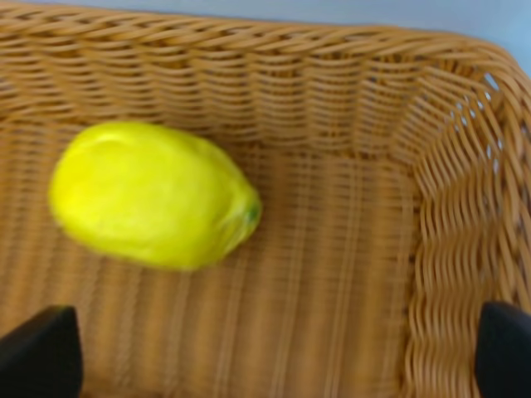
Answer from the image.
Operator: What's the sideways correction so the jaws line up with the lemon at 153,195? Answer in m.
Robot: 0.047 meters to the left
Operator: In the gripper frame, how far must I translate up or down so I'm aligned with the lemon at 153,195? Answer in m.
Robot: 0.003 meters up
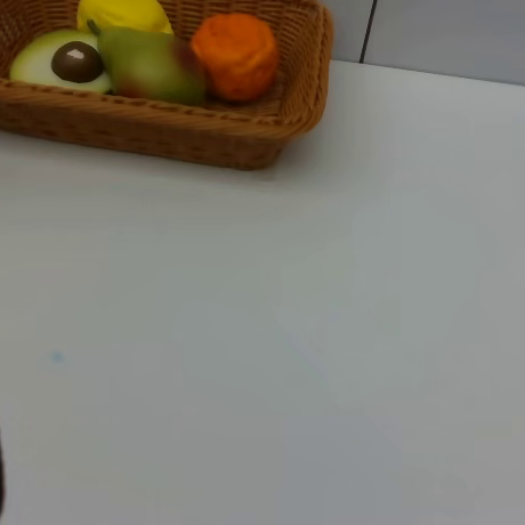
Operator: What's the sideways correction so the jaws line up with the orange-tan basket at 234,137? Answer in m.
Robot: 0.017 meters to the left
